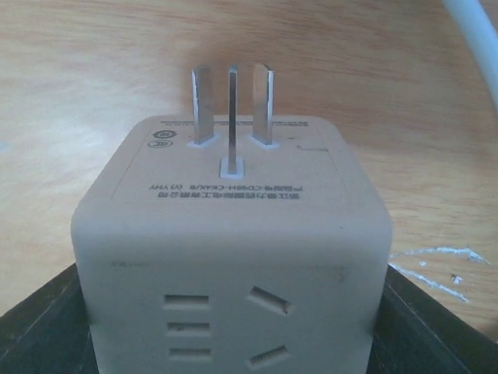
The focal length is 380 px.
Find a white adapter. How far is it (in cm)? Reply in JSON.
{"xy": [231, 235], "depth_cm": 6.2}
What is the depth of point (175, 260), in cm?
6.3
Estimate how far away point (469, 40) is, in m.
0.113
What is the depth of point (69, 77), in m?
0.131
